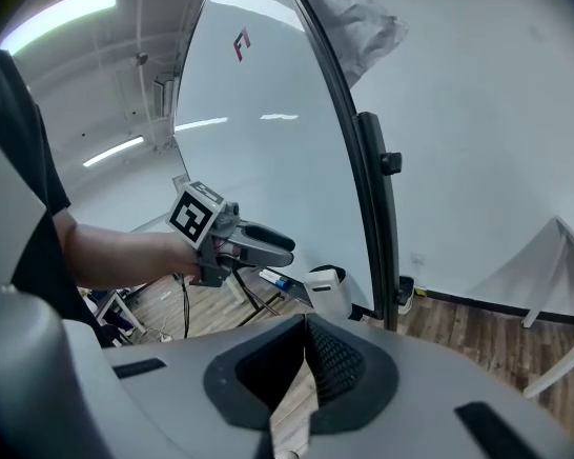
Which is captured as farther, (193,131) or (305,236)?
(193,131)

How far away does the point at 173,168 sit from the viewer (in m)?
3.916

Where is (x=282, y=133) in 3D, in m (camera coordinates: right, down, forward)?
(-0.010, -0.159, 0.243)

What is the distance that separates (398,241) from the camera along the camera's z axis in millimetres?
982

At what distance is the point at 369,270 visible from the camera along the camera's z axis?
229 mm

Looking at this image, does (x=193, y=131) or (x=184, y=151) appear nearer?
(x=193, y=131)

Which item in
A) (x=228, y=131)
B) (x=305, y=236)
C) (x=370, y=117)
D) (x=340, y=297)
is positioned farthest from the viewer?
(x=228, y=131)

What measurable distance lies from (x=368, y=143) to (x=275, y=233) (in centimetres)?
20.6

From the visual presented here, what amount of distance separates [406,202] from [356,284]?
0.905 metres

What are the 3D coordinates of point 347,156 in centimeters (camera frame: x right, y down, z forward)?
(7.4, -9.2, 18.0)

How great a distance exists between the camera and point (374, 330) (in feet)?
0.229

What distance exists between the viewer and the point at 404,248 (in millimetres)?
970

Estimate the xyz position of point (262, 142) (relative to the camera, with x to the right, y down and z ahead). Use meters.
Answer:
(-0.050, -0.169, 0.291)

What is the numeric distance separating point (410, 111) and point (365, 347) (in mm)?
1107

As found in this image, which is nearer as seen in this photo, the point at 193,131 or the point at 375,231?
the point at 375,231

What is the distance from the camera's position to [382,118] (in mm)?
750

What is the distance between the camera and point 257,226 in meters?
0.286

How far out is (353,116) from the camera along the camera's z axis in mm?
148

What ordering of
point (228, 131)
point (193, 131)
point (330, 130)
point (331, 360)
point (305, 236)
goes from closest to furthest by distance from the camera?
1. point (331, 360)
2. point (330, 130)
3. point (305, 236)
4. point (228, 131)
5. point (193, 131)

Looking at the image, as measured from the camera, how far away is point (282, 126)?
23.6cm

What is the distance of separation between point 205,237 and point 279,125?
0.682ft

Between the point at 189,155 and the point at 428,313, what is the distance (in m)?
1.883

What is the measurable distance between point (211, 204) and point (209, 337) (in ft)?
0.540
